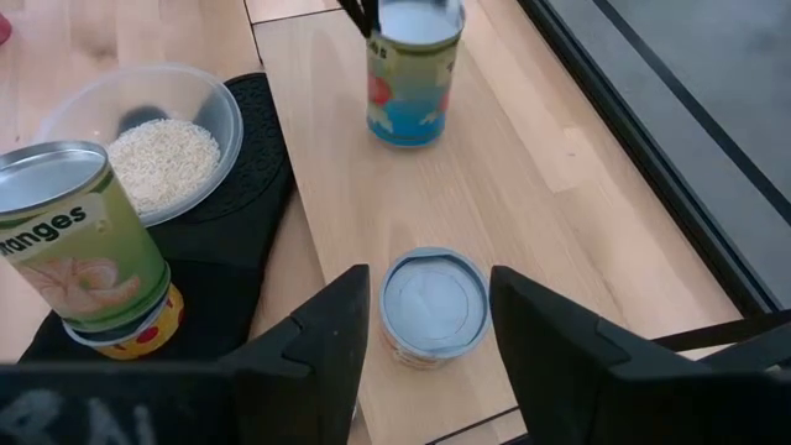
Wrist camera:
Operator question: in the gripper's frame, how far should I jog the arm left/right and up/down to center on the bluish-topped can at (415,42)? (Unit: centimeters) Right 0.3 cm / up 7.3 cm.
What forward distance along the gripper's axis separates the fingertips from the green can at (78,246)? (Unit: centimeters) 9.8 cm.
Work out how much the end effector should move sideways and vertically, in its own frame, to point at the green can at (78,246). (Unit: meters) Left 0.180 m / down 0.032 m.
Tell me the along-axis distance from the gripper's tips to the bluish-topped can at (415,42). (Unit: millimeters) 185 mm.
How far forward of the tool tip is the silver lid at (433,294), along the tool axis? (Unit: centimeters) 10.5 cm.
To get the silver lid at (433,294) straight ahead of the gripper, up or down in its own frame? Down.
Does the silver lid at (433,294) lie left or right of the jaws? Right.
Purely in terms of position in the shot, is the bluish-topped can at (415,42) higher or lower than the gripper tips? Higher.
